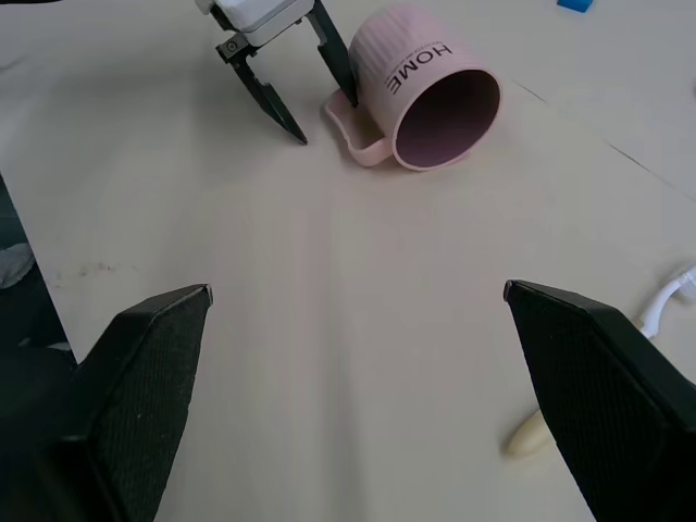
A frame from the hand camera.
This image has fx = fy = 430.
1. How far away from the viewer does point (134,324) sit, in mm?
71 millimeters
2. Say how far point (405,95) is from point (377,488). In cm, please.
22.2 centimeters
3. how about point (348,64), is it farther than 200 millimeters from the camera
yes
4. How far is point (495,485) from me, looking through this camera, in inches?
8.1 inches
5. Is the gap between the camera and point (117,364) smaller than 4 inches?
yes
